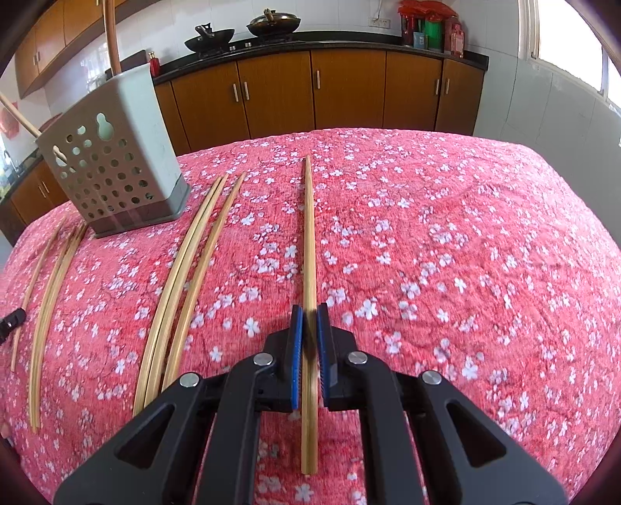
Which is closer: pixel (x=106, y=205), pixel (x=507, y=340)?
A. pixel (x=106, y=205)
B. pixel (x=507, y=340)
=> B
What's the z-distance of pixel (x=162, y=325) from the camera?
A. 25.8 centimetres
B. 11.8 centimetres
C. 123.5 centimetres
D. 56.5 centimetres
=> B
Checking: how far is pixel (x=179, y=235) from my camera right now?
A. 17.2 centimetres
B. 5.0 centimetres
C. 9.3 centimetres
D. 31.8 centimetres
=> A
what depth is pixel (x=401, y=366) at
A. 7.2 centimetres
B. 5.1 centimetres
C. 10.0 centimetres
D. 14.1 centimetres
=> C
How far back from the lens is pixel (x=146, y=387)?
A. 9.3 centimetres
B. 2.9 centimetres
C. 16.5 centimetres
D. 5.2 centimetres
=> A
